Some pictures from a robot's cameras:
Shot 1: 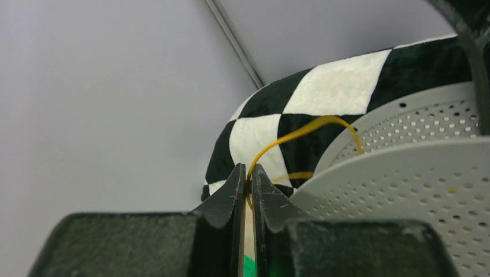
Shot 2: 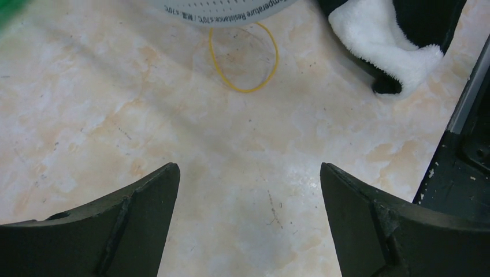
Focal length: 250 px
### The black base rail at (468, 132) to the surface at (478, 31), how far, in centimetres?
13.6 centimeters

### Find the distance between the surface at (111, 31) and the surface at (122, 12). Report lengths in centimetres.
2.5 centimeters

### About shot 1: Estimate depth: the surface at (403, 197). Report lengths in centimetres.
8.8 centimeters

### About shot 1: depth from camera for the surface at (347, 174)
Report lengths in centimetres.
9.8 centimeters

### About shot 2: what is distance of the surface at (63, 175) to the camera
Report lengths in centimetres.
20.2 centimeters

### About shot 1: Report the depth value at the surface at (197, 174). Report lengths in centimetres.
72.2 centimeters

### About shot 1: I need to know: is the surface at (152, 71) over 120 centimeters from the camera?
no

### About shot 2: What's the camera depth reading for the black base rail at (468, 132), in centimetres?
23.0 centimeters

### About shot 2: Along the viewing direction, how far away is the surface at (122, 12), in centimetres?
25.5 centimeters

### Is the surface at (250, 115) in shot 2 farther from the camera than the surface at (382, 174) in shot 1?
yes

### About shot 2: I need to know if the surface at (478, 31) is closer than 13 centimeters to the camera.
no

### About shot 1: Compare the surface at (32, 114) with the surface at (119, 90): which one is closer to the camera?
the surface at (32, 114)

